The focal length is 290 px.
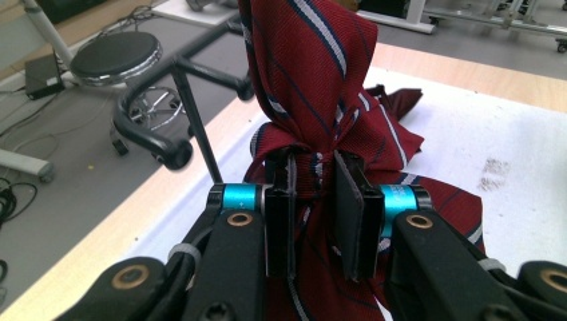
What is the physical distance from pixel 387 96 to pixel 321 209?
33.4 cm

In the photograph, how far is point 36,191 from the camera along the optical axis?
3.925ft

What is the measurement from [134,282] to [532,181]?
38.8 cm

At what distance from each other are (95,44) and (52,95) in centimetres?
83.9

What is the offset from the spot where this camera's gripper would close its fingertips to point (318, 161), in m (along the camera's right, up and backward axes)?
(0.001, 0.007, 0.026)

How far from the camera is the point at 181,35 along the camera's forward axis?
1998 millimetres

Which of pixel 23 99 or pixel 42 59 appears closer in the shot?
pixel 23 99

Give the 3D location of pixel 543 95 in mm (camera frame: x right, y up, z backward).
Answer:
(369, 92, -409)

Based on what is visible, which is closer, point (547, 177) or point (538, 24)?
point (547, 177)

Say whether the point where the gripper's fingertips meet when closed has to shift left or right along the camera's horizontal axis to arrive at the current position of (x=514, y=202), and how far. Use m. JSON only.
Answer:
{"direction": "right", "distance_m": 0.225}

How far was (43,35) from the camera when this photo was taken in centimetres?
139.5

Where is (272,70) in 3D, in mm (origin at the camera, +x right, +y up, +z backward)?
(-3, 26, -83)

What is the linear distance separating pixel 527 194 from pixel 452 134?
10.0cm

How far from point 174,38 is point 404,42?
149.1 centimetres

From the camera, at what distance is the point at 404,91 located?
0.379 metres

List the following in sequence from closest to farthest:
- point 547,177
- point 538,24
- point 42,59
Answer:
point 547,177, point 538,24, point 42,59

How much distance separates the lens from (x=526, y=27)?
1.574 m

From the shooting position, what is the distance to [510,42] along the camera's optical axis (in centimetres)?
161.8

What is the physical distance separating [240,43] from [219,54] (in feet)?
0.543

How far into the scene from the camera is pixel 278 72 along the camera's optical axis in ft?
0.271

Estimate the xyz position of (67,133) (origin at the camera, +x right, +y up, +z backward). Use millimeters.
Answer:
(-1069, 135, -1423)

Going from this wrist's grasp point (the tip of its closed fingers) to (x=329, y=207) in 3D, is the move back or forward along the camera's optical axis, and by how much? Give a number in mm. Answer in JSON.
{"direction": "back", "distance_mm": 24}

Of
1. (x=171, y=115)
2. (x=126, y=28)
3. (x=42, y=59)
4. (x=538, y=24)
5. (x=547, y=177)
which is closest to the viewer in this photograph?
(x=547, y=177)

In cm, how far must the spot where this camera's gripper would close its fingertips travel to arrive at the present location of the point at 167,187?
29.1

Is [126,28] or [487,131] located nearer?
[487,131]

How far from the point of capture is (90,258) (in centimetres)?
30.9

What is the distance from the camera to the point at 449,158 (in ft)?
1.095
